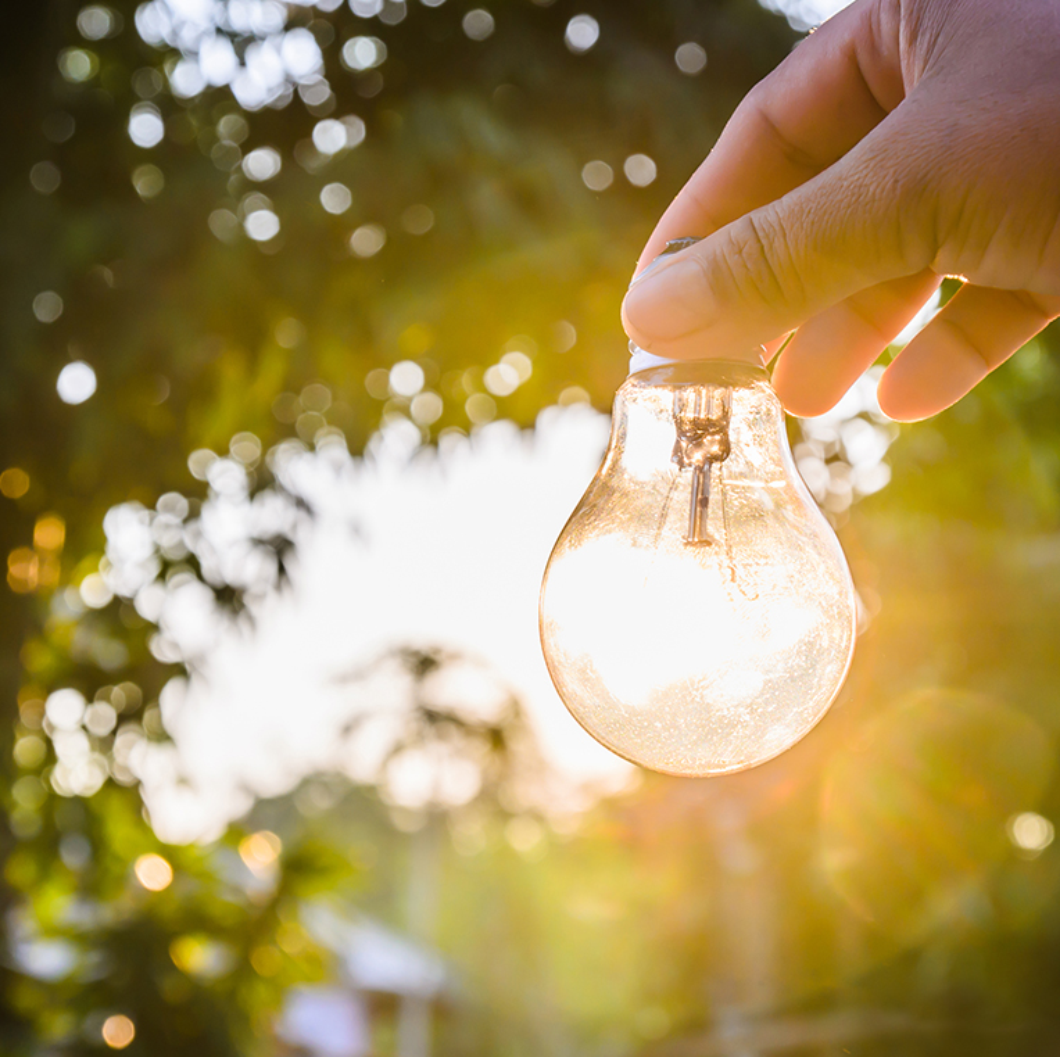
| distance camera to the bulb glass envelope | 237mm |
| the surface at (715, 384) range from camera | 251mm |
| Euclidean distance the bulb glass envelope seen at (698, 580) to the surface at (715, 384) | 41mm |
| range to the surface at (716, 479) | 248mm |
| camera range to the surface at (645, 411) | 255mm |
